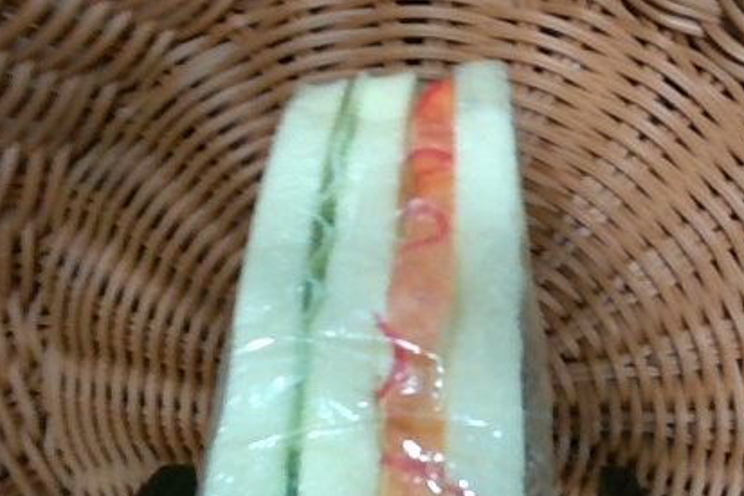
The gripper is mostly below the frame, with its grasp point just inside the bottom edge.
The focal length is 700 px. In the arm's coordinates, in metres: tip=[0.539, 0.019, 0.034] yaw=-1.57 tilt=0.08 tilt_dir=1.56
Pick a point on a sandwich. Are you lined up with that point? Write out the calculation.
Sandwich: pixel (388, 354)
Spot straight below the gripper: (415, 441)
Offset right in the image ≈ 0.005 m (measured parallel to the ground, though from here the point appears left of the landing spot)
Offset up in the image ≈ 0.045 m
Image right, in the arm's axes = (cos(yaw), sin(yaw)) = (cos(-1.57), sin(-1.57)) = (0.001, -1.000)
Image up, in the arm's axes = (-sin(yaw), cos(yaw)) = (1.000, 0.001)
Move = offset right × image right + offset up × image up = 0.005 × (0.001, -1.000) + 0.045 × (1.000, 0.001) = (0.045, -0.005) m
Target = tip + move = (0.539, 0.019) + (0.045, -0.005) = (0.584, 0.014) m
Distance to move = √(0.045² + (-0.005)²) = 0.045 m
Lined up (within 0.02 m)? 0.045 ≥ 0.02, so no
